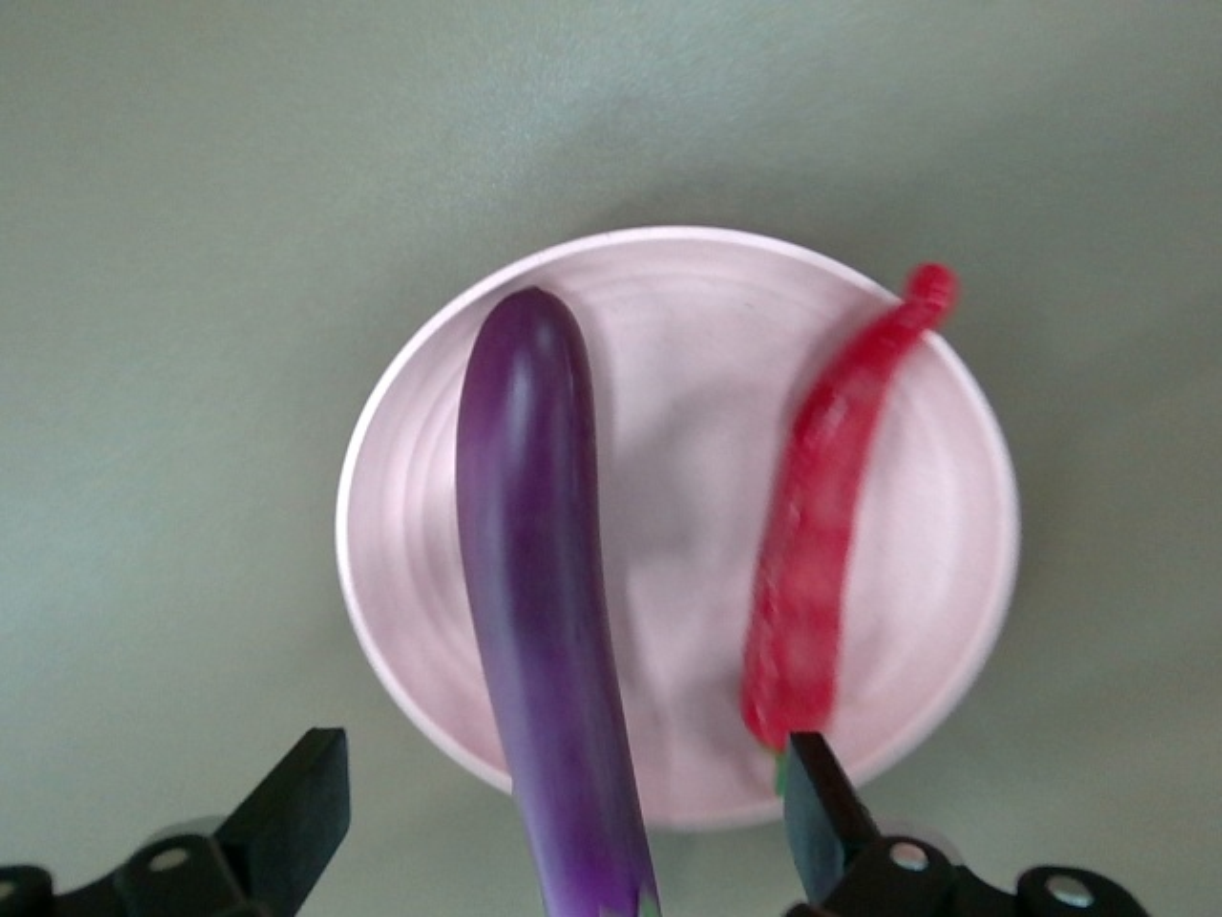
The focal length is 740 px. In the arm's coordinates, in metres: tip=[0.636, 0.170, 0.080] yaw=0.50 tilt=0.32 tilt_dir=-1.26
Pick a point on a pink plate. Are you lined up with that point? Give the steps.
Pink plate: pixel (711, 325)
Where the gripper would land: (585, 654)
Offset right in the image ~ 0.034 m
Offset up in the image ~ 0.075 m
Image right, in the arm's axes = (cos(yaw), sin(yaw)) = (cos(0.50), sin(0.50)) = (0.878, 0.479)
Image up, in the arm's axes = (-sin(yaw), cos(yaw)) = (-0.479, 0.878)
Move = offset right * image right + offset up * image up = 0.034 * (0.878, 0.479) + 0.075 * (-0.479, 0.878) = (-0.006, 0.082) m
Goal = tip + move = (0.636, 0.170) + (-0.006, 0.082) = (0.630, 0.252) m
Distance to move = sqrt((-0.006)**2 + 0.082**2) = 0.082 m
Lined up (within 0.02 m)? 0.082 >= 0.02, so no
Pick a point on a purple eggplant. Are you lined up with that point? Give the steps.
Purple eggplant: pixel (527, 476)
Where the gripper would land: (585, 654)
Offset right in the image ~ -0.012 m
Offset up in the image ~ 0.049 m
Image right, in the arm's axes = (cos(yaw), sin(yaw)) = (cos(0.50), sin(0.50)) = (0.878, 0.479)
Image up, in the arm's axes = (-sin(yaw), cos(yaw)) = (-0.479, 0.878)
Move = offset right * image right + offset up * image up = -0.012 * (0.878, 0.479) + 0.049 * (-0.479, 0.878) = (-0.034, 0.037) m
Goal = tip + move = (0.636, 0.170) + (-0.034, 0.037) = (0.602, 0.207) m
Distance to move = sqrt((-0.034)**2 + 0.037**2) = 0.050 m
Lined up (within 0.02 m)? 0.050 >= 0.02, so no
